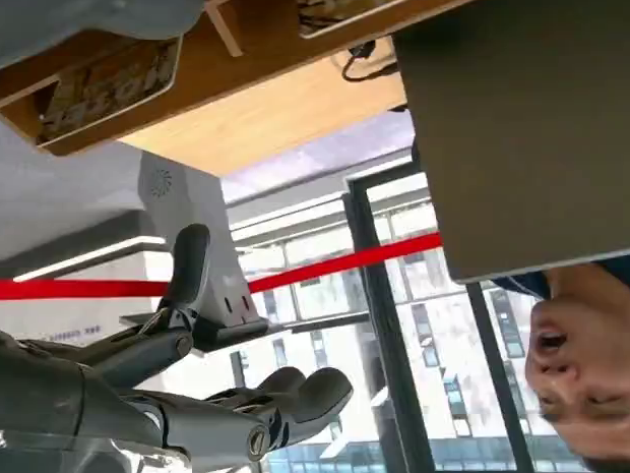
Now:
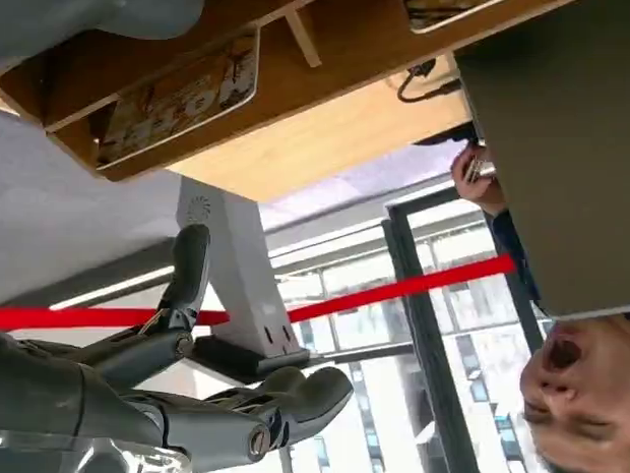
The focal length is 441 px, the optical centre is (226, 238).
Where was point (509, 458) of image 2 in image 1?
[455, 417]
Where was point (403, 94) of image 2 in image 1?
[348, 74]
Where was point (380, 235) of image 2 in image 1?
[340, 208]
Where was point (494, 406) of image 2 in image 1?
[443, 370]
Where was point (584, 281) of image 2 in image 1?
[482, 248]
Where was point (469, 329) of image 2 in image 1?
[422, 298]
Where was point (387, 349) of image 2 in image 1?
[345, 318]
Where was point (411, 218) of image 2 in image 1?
[369, 192]
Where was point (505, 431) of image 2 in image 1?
[452, 393]
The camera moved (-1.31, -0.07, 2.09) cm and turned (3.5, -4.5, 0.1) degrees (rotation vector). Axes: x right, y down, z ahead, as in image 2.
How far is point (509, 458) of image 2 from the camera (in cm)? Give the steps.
Same point in image 1: (455, 417)
Lens distortion: small
Without the rotation = (455, 417) rotated by (-3.5, 4.5, -0.1) degrees = (509, 458)
Parallax in x = 509 − 509 = 0 px, too small to triangulate
Estimated depth ≈ 301.3 cm
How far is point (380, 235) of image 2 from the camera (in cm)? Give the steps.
Same point in image 1: (340, 208)
Lens distortion: small
Without the rotation = (340, 208) rotated by (-3.5, 4.5, -0.1) degrees = (377, 234)
Parallax in x = 377 − 380 = -3 px, too small to triangulate
Estimated depth ≈ 411.9 cm
